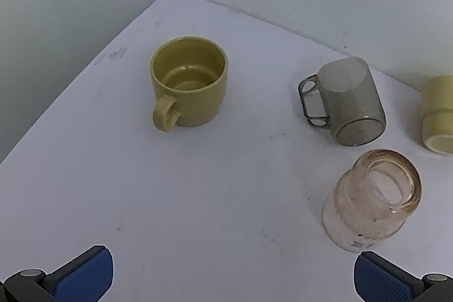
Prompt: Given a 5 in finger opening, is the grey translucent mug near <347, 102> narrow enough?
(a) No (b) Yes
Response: b

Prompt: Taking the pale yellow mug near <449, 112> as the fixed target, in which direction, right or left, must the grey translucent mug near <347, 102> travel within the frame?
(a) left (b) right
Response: b

